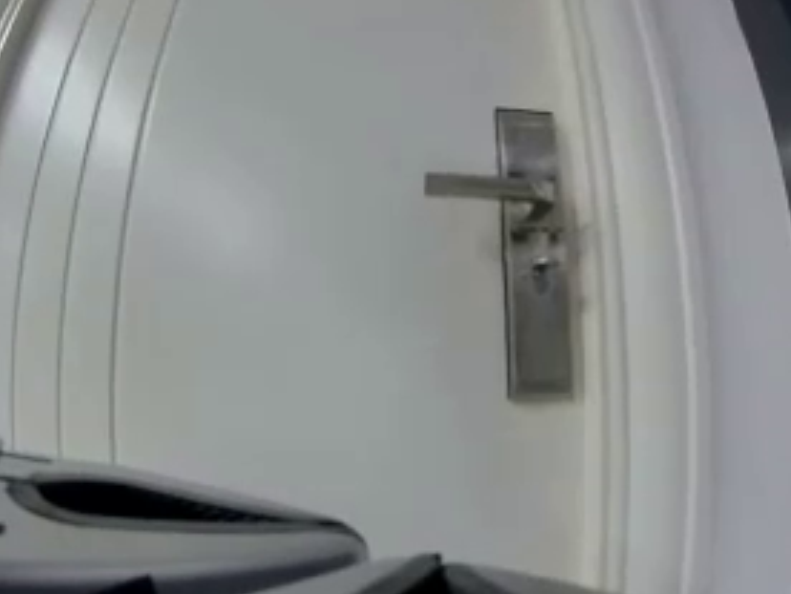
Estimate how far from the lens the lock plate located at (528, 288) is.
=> The camera is 43.9 centimeters from the lock plate located at (528, 288).
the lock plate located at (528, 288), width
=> About 7.7 centimeters across.
